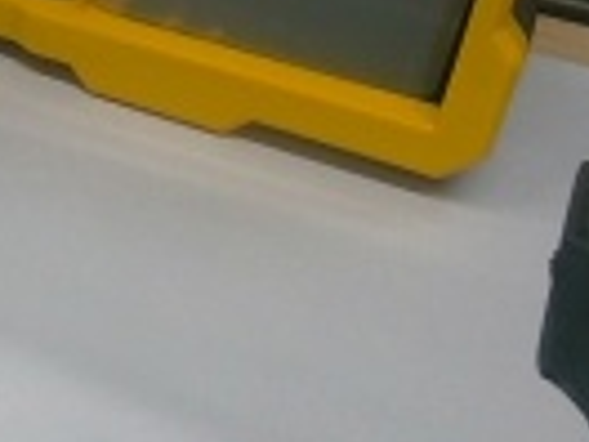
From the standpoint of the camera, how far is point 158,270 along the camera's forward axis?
258 mm

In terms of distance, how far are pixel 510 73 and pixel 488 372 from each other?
85mm

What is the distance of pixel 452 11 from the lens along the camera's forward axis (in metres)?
0.29

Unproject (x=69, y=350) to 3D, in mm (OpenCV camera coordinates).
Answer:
(-53, 31, 227)

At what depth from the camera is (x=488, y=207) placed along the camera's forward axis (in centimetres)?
31.6

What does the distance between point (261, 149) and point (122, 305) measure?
92 millimetres

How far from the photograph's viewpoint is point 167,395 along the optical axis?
223 millimetres

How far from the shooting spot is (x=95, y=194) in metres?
0.28

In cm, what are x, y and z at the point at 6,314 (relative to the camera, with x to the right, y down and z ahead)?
(-7.0, 2.3, 23.2)

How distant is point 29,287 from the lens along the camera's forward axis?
0.24 meters

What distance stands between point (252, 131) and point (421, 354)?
103mm

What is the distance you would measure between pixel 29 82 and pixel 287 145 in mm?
90

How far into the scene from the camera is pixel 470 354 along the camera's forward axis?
0.26 metres

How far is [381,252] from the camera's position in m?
0.29

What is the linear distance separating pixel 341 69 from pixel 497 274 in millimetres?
77

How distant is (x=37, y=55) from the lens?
0.34m

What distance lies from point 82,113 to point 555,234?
14.8 centimetres

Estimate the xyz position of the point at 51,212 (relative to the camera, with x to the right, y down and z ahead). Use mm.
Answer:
(-68, -2, 268)
